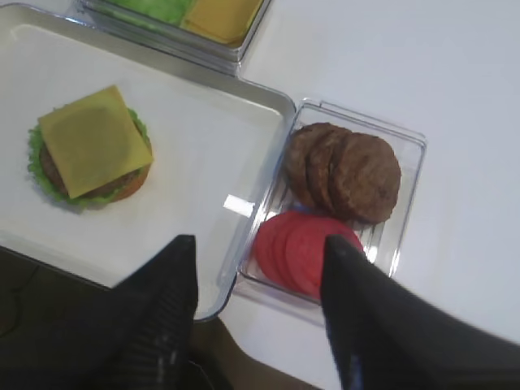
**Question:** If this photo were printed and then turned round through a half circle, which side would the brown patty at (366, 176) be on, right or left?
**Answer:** Left

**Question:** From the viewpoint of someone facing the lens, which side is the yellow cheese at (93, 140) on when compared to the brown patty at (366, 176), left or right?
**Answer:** Right

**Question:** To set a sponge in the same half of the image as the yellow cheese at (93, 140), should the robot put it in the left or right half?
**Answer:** Left

